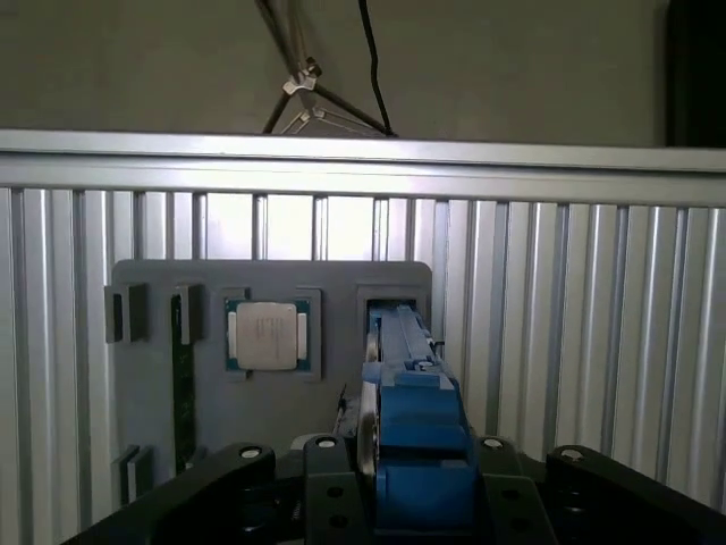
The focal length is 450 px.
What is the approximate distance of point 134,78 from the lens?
1.08 meters

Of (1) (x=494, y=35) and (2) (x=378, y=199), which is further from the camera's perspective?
(1) (x=494, y=35)

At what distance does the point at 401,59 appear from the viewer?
1081mm

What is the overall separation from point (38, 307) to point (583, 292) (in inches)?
14.27

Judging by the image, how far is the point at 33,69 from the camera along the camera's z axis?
3.555 ft

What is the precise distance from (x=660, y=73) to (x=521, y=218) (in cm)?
111.1

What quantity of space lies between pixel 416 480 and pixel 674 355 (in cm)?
28.3

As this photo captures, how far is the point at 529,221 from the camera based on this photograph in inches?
11.67

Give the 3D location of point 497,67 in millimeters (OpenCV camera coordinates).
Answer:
(329, -514, 1085)

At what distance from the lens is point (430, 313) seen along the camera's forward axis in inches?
11.44

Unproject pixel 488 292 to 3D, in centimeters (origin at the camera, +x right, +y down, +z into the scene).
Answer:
(8.3, 0.9, 29.8)

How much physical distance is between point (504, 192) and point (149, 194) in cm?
23.1

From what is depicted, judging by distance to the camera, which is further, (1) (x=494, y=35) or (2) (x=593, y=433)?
(1) (x=494, y=35)

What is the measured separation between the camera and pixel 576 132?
3.568ft

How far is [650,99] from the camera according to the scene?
108.7 centimetres

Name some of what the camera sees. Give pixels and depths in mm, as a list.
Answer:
- chip (269,336): 274 mm
- blue bracket (414,455): 108 mm

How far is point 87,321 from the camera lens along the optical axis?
0.29 metres

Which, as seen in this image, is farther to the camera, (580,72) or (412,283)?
(580,72)
